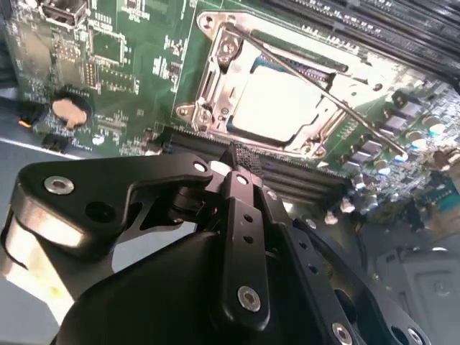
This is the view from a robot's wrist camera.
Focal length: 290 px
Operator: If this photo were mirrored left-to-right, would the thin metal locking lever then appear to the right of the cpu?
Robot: no
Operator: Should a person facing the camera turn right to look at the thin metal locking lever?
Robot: no
